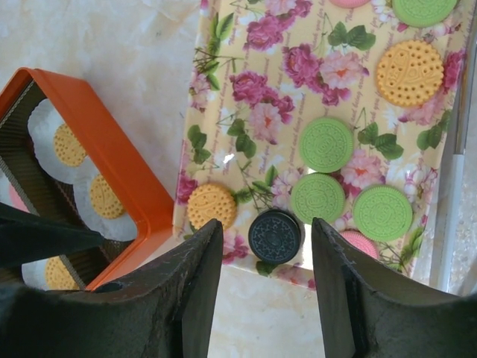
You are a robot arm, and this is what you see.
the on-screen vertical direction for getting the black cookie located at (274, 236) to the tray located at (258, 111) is up
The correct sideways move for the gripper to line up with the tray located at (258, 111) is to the left.
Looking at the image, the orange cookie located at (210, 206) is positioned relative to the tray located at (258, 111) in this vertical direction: down.
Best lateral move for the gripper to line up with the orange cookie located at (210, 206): left.
